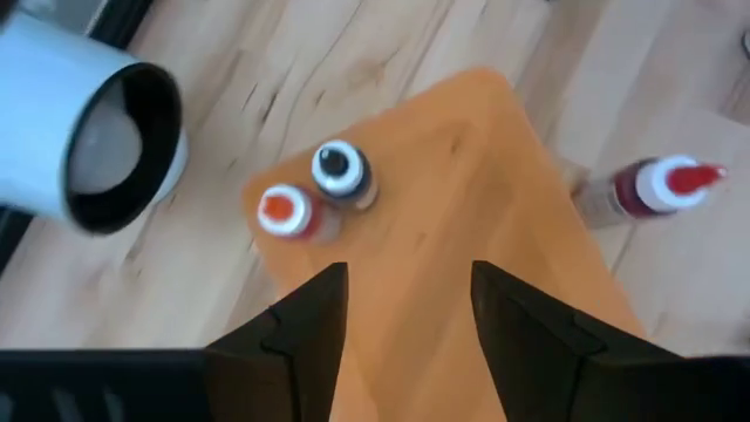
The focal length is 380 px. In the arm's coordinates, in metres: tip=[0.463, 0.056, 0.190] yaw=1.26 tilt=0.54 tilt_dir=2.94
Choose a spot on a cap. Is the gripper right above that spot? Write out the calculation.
Cap: pixel (285, 206)
Where the gripper would land: (408, 285)
Error right in the image ~ -0.067 m
Error up in the image ~ 0.041 m
Image right, in the arm's axes = (cos(yaw), sin(yaw)) = (cos(1.26), sin(1.26)) = (0.306, 0.952)
Image up, in the arm's axes = (-sin(yaw), cos(yaw)) = (-0.952, 0.306)
Move = error right * image right + error up * image up = -0.067 * (0.306, 0.952) + 0.041 * (-0.952, 0.306) = (-0.060, -0.051) m
Goal = tip + move = (0.463, 0.056) + (-0.060, -0.051) = (0.403, 0.005) m
Length of the move = sqrt((-0.060)**2 + (-0.051)**2) = 0.079 m
Lined up (within 0.02 m)? 0.079 >= 0.02, so no
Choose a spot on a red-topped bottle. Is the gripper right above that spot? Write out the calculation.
Red-topped bottle: pixel (660, 186)
Where the gripper would land: (408, 285)
Error right in the image ~ 0.132 m
Error up in the image ~ 0.049 m
Image right, in the arm's axes = (cos(yaw), sin(yaw)) = (cos(1.26), sin(1.26)) = (0.306, 0.952)
Image up, in the arm's axes = (-sin(yaw), cos(yaw)) = (-0.952, 0.306)
Move = error right * image right + error up * image up = 0.132 * (0.306, 0.952) + 0.049 * (-0.952, 0.306) = (-0.006, 0.141) m
Goal = tip + move = (0.463, 0.056) + (-0.006, 0.141) = (0.457, 0.197) m
Length of the move = sqrt((-0.006)**2 + 0.141**2) = 0.141 m
Lined up (within 0.02 m)? 0.141 >= 0.02, so no
